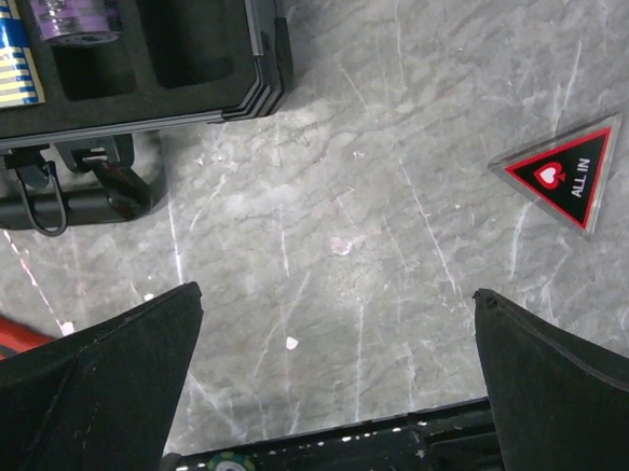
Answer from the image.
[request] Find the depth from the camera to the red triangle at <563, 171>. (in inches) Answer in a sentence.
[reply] Measured from the camera, the red triangle at <563, 171> is 9.4 in away.
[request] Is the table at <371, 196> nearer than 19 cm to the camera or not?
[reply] no
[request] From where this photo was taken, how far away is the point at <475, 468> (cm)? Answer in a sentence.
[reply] The z-distance from the camera to the point at <475, 468> is 30.9 cm.
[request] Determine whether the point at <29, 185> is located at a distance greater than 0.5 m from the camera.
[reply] no
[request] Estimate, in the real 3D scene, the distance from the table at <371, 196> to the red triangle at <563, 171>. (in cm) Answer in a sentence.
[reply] Between the table at <371, 196> and the red triangle at <563, 171>, the distance is 10.6 cm.
